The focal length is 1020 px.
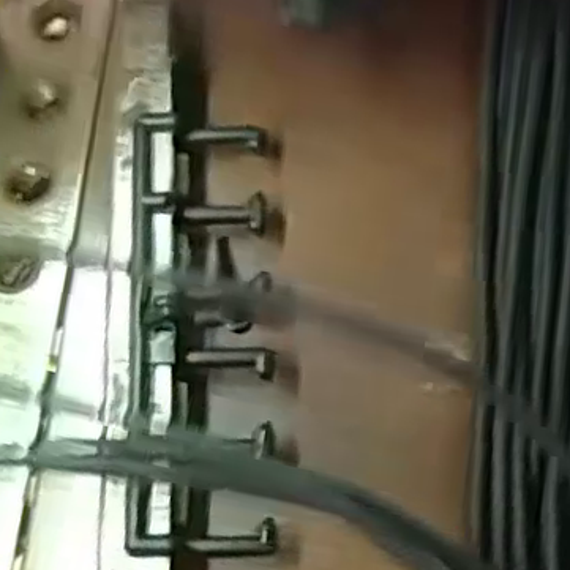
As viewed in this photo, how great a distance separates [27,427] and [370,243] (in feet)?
0.320

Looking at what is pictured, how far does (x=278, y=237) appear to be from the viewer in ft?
0.856

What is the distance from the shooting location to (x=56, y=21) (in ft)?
0.952

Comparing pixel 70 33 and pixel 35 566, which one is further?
pixel 70 33

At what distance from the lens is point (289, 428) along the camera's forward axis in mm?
248

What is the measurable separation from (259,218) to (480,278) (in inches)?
2.29

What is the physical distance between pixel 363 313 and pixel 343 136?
0.051 metres

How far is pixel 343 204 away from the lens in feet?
0.882

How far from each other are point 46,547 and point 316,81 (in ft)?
0.454

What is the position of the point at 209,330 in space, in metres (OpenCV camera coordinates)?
(-0.018, 0.011, 0.244)

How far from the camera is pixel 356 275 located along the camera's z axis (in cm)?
26.1

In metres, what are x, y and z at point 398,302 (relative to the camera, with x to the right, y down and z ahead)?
(0.029, 0.004, 0.259)

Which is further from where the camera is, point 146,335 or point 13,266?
point 13,266

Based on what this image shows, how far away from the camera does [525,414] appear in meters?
0.216

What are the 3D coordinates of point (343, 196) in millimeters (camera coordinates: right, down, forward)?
(15, -23, 270)

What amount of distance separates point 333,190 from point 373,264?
2.3cm

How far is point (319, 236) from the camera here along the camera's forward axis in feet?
0.865

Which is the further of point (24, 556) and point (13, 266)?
point (13, 266)

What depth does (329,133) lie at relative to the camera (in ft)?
0.902

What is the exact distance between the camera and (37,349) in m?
0.258
